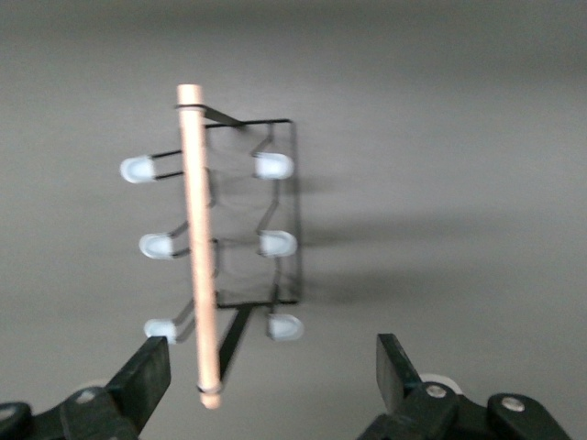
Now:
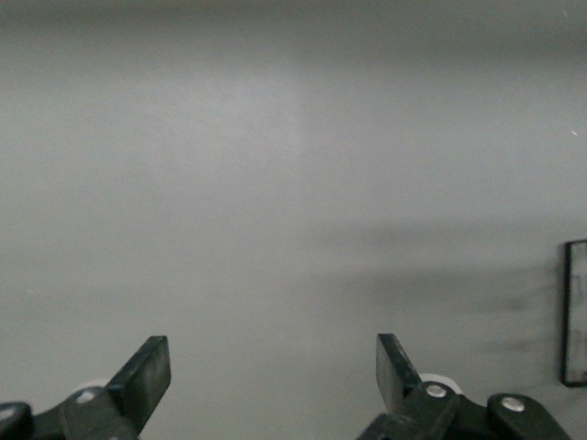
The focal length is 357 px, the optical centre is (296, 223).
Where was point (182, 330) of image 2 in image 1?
[355, 384]
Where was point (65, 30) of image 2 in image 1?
[247, 32]
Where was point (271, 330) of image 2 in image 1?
[463, 383]
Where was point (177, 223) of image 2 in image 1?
[363, 260]
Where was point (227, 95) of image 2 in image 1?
[438, 111]
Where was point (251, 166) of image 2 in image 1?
[459, 194]
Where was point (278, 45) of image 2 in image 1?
[504, 52]
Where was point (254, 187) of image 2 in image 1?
[460, 218]
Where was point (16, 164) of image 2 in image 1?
[170, 190]
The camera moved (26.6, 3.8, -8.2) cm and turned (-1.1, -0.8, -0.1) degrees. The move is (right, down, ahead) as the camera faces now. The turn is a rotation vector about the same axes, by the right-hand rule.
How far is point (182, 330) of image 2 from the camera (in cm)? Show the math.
Match in image 1: (355, 384)
Lens distortion: small
Without the rotation = (355, 384) rotated by (1.1, 0.8, 0.1) degrees = (359, 376)
Parallax in x = 359 - 182 = 177 px
Pixels from centre = 359 - 296 = 63 px
Depth = (focal length * move right - pixels from centre * move ahead) / parallax = (357 * 26.6 - 63 * (-8.2)) / 177 = (9496.2 - (-516.6)) / 177 = 10012.8 / 177 = 56.6 cm
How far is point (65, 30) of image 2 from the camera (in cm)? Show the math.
Match in image 1: (247, 32)
Lens distortion: small
Without the rotation = (247, 32) rotated by (1.1, 0.8, 0.1) degrees = (252, 23)
Parallax in x = 252 - 65 = 187 px
Pixels from centre = 252 - 296 = -44 px
Depth = (focal length * move right - pixels from centre * move ahead) / parallax = (357 * 26.6 - (-44) * (-8.2)) / 187 = (9496.2 - 360.8) / 187 = 9135.4 / 187 = 48.9 cm
